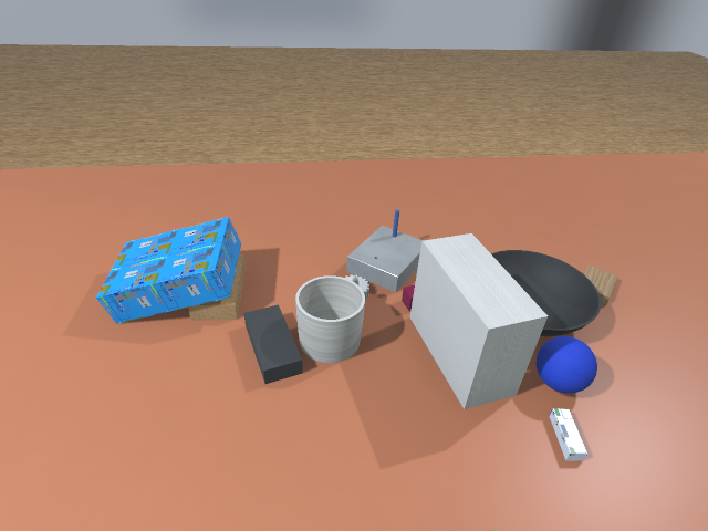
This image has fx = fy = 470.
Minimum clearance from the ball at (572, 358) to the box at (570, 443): 2 cm
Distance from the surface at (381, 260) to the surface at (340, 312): 12 cm
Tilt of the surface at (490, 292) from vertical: 90°
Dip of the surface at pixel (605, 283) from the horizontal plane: 0°
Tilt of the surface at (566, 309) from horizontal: 36°
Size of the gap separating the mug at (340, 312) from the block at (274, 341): 1 cm
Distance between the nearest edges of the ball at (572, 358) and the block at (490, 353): 3 cm
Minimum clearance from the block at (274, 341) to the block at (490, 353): 17 cm
